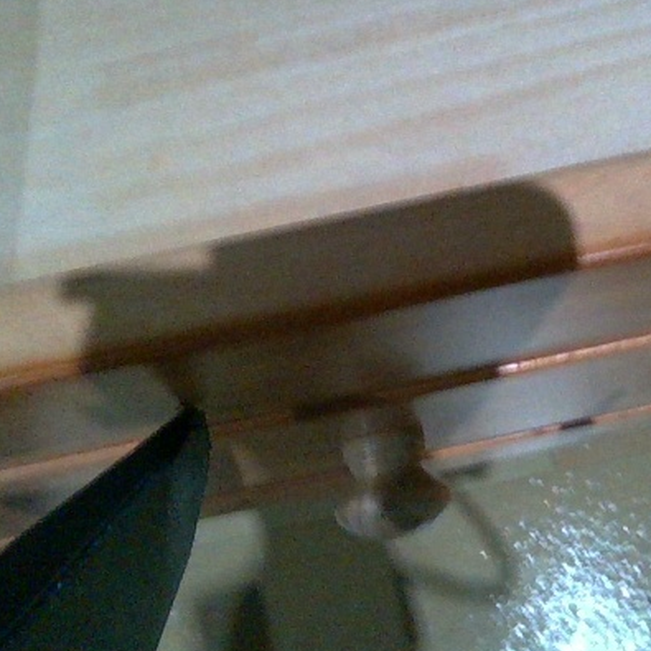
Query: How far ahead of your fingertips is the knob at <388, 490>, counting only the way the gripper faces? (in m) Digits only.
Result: 0.010
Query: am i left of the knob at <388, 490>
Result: No
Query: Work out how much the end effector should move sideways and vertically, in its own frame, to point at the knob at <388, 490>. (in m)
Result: left 0.013 and down 0.024
